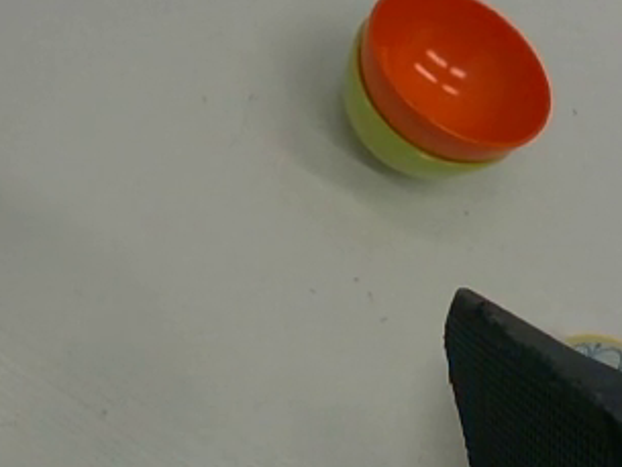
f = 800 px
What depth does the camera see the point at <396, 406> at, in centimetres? 43.3 centimetres
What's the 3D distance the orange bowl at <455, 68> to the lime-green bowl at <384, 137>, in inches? 2.9 inches
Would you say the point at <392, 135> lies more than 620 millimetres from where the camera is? no
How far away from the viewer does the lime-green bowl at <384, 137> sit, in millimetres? 437 millimetres
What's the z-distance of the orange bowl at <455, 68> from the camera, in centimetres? 47.6 centimetres
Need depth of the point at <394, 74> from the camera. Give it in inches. 18.3 inches
